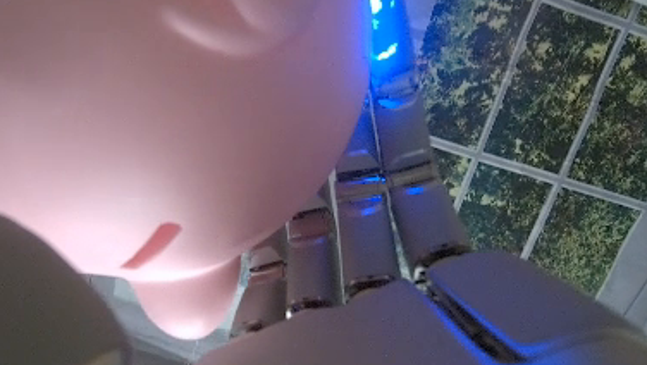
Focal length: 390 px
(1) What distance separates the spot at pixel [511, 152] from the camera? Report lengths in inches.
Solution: approx. 23.8 in
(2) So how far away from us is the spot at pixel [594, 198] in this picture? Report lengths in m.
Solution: approx. 0.633 m
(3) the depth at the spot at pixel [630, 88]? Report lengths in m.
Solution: approx. 0.598 m
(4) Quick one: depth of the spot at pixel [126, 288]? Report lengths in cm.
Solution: approx. 64.9 cm
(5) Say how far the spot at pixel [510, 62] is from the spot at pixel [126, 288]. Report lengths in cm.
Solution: approx. 69.4 cm
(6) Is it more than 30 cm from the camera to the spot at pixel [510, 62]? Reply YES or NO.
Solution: YES
